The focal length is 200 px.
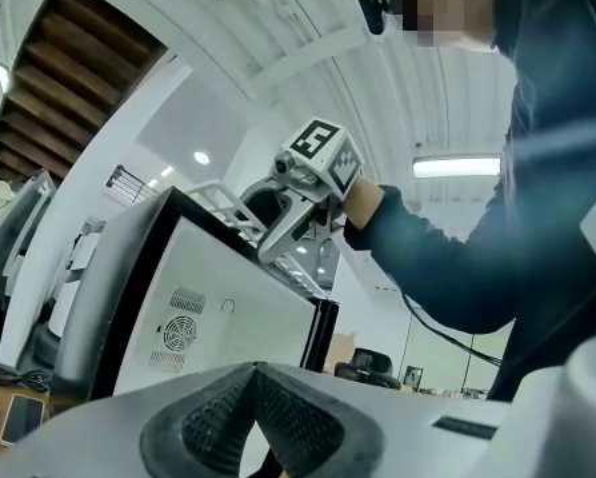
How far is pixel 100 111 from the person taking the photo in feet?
4.015

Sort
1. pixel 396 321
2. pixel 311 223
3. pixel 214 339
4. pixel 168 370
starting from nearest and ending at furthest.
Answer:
pixel 311 223 → pixel 168 370 → pixel 214 339 → pixel 396 321

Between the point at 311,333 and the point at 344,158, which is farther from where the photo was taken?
the point at 311,333

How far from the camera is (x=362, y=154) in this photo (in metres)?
2.103

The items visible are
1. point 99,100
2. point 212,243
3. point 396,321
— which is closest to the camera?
point 212,243

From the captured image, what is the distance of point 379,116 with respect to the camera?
5.518ft

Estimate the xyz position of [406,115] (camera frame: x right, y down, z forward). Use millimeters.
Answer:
(946, -1045, 1579)

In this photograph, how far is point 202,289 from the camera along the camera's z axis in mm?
421

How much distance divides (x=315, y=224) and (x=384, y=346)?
5.836 metres

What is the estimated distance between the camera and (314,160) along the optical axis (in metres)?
0.230

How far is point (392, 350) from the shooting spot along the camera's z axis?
15.582ft

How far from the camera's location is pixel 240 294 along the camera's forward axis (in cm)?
52.6

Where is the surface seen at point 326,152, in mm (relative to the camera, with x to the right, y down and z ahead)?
(33, -96, 225)

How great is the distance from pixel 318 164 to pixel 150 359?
0.463 m

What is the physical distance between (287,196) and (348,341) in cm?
576.4

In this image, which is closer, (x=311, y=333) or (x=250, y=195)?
(x=250, y=195)

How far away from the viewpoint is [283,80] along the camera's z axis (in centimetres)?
155.0

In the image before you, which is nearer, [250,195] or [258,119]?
[250,195]

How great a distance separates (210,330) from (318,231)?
370mm

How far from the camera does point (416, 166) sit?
64.29 inches

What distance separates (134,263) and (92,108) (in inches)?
94.68

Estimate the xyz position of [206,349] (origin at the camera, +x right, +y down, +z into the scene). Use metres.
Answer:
(-0.223, 0.278, 0.422)

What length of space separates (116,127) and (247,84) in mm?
1022
